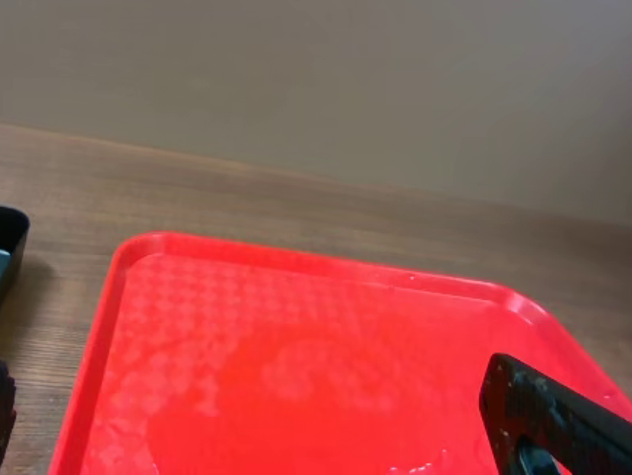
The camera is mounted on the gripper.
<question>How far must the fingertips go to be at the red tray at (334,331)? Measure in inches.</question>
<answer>I'd put it at 11.7 in.</answer>
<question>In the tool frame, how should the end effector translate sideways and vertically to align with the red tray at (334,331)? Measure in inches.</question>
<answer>Shift 2.7 in to the right and 7.0 in down.</answer>
